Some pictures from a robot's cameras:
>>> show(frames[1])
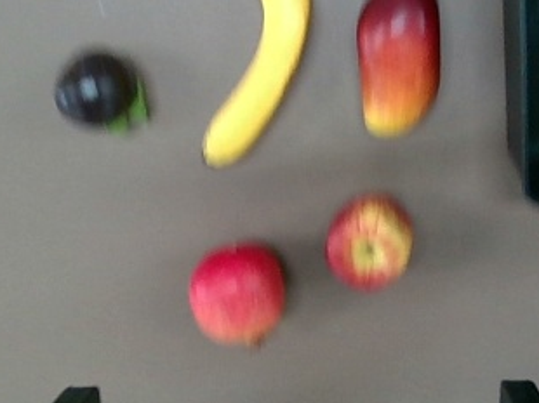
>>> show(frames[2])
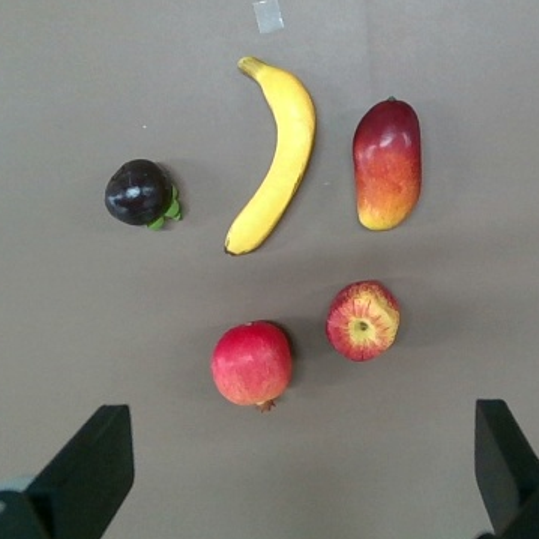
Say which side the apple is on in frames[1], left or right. Right.
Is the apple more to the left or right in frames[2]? Right.
